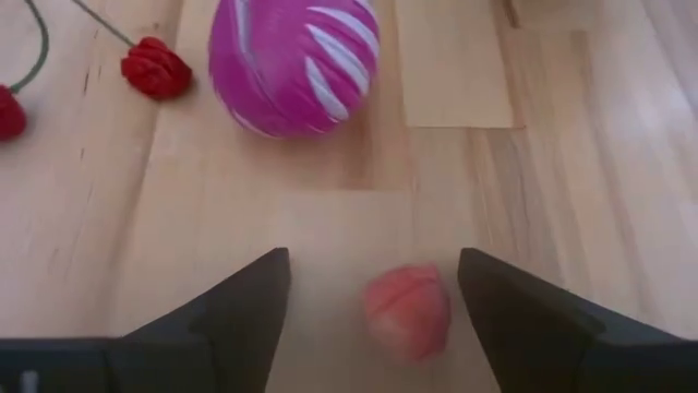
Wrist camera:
Operator: Please report the distance between the lens and the wooden desk located at x=545, y=164. Report lengths in m.
Robot: Depth: 0.122 m.
Operator: Estimate the real-world distance between point x=254, y=103 and point x=380, y=227. Report lengths in m.
Robot: About 0.052 m, straight-line.
Operator: Looking at this photo, what's the depth of the small pink knobbly toy fruit located at x=406, y=311, in m?
Robot: Estimated at 0.096 m.
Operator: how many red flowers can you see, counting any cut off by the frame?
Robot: There are two red flowers, one of them cut off by the left edge.
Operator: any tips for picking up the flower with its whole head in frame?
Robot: Grip it gently by the thin green stem so the red head doesn't get crushed.
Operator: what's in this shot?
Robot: A dark gripper is over a light wooden surface with a small pinkish-red lump between its fingers, a purple object with white stripes further back, and red artificial-looking flowers at the left.
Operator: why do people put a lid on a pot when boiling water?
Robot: The lid traps heat and steam, so the water boils faster and uses less energy.
Operator: How much is the distance from the wooden desk located at x=545, y=164 to the purple striped ball located at x=291, y=60, in m?
Robot: roughly 0.091 m
